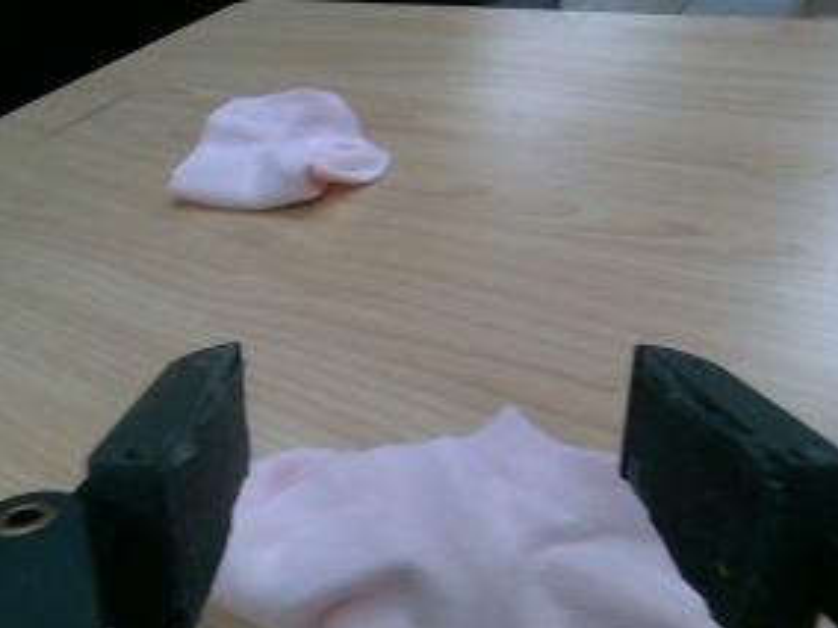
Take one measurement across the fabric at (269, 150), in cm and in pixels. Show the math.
Actual size ≈ 9.3 cm
Endpoints: (180, 163), (361, 138)
Size in pixels = sqrt((361 - 180)^2 + (163 - 138)^2) = 183 px
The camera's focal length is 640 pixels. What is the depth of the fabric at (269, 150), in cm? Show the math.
Depth = focal length * actual size / size in pixels = 640 * 9.3 / 183 = 32.5 cm
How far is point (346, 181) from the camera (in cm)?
30.7
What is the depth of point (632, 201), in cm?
27.0
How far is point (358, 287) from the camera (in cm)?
25.3
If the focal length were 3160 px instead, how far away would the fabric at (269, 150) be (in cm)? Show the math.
Depth = focal length * actual size / size in pixels = 3160 * 9.3 / 183 = 160.6 cm
